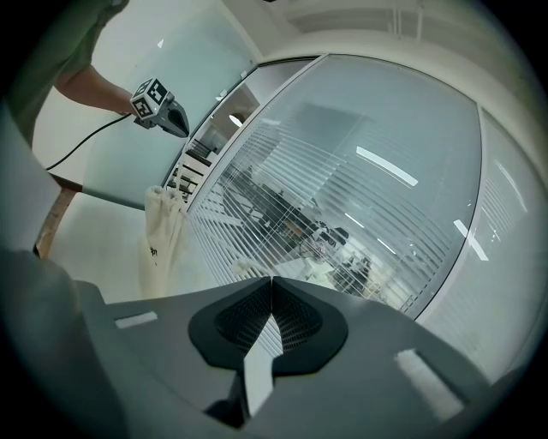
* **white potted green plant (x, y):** Not in view.
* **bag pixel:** [158, 240]
